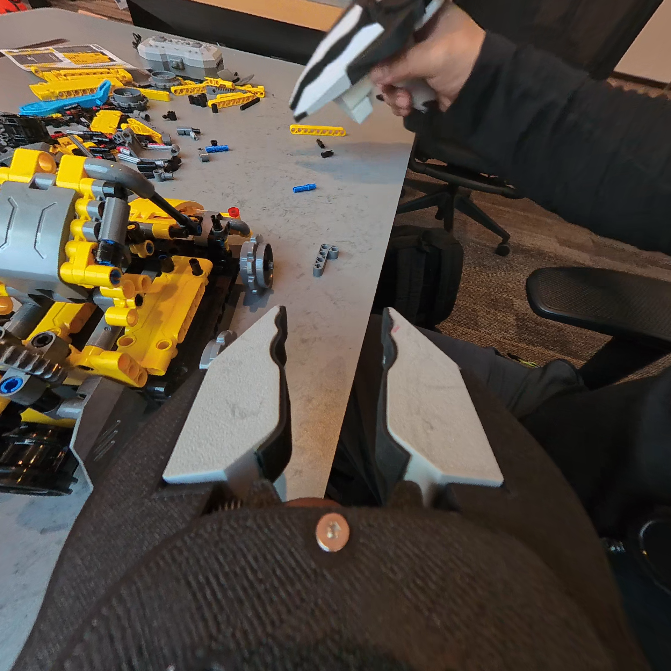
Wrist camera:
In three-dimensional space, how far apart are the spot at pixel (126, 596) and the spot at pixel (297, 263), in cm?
About 20.9 cm
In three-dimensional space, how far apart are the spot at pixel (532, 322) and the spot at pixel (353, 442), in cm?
About 119.1 cm
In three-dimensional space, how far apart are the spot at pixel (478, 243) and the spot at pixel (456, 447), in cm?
About 159.2 cm
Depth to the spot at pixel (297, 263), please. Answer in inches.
About 9.0 in
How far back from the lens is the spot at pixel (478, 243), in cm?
About 141.7 cm
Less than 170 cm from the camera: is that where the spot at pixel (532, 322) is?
Yes
